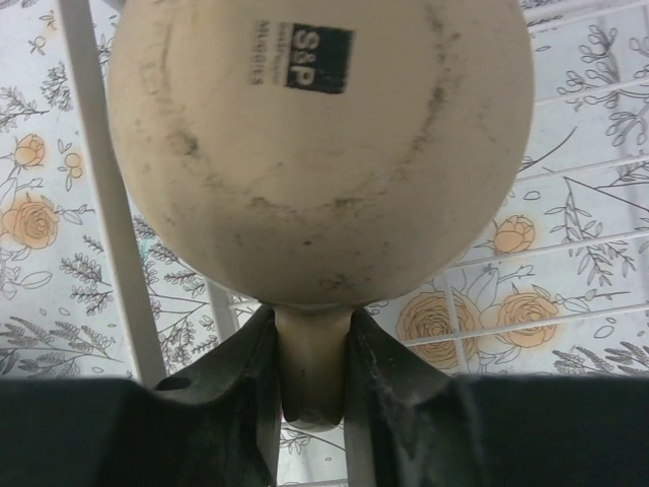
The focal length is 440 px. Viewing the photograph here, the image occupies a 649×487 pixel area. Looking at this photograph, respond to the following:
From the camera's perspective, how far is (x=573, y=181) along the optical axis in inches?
7.85

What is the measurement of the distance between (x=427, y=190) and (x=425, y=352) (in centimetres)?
14.6

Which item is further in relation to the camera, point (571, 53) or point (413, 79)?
point (571, 53)

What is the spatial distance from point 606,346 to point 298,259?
18.2 centimetres

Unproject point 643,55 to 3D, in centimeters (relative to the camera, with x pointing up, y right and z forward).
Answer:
(8.1, 13.8, 19.2)

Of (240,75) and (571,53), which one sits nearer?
(240,75)

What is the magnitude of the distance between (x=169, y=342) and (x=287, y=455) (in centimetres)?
8.5

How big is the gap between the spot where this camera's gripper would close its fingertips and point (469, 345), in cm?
9.9

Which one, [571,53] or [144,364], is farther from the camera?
[571,53]

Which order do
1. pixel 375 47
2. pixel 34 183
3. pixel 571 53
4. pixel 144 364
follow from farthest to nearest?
pixel 34 183, pixel 571 53, pixel 144 364, pixel 375 47

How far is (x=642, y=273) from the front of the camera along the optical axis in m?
0.198

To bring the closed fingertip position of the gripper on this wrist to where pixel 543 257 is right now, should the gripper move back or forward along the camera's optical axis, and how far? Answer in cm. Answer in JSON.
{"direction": "forward", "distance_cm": 5.4}

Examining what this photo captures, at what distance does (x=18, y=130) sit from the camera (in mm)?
231

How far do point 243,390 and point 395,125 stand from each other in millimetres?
53

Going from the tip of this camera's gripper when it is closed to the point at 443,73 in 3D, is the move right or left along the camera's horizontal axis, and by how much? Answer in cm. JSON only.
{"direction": "right", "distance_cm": 2.6}

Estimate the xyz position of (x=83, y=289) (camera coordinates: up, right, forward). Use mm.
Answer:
(-25, -131, 233)

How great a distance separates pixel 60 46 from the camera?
0.225 meters

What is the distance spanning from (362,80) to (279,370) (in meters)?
0.071

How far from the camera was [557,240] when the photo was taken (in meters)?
0.202

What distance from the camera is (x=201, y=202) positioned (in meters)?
0.085

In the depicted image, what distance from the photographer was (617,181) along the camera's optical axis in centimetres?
19.7

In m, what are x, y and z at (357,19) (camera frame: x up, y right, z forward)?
(0.040, 0.006, 0.079)

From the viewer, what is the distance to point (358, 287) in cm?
9.3

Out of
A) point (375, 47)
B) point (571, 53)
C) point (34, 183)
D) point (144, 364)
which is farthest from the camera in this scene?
point (34, 183)

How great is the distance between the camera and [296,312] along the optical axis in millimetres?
107

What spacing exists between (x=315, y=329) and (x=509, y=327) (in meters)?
0.134

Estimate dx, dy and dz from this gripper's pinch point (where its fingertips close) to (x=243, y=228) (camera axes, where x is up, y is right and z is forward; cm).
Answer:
(2.3, -1.2, -6.3)
